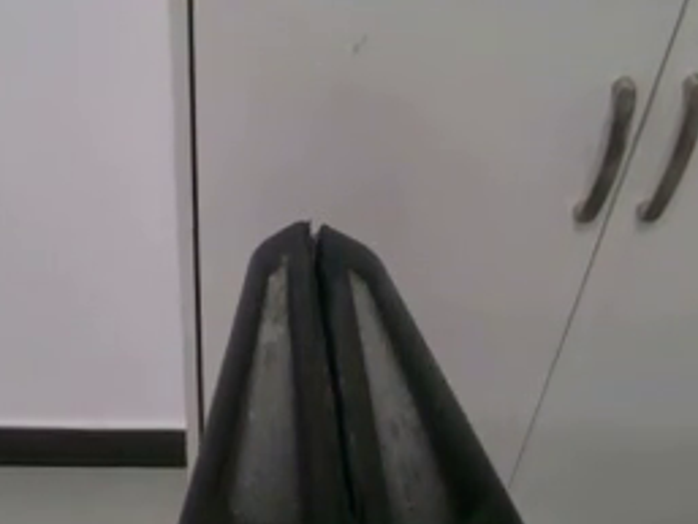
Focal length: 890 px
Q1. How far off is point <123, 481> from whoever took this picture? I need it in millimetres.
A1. 1138 millimetres

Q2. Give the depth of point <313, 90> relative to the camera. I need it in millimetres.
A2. 493 millimetres

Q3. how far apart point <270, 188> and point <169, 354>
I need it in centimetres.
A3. 54.5 centimetres

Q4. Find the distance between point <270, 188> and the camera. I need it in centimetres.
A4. 53.3 centimetres

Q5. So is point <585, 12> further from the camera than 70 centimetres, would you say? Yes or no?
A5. no

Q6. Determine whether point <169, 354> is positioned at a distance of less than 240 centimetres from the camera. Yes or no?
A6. yes

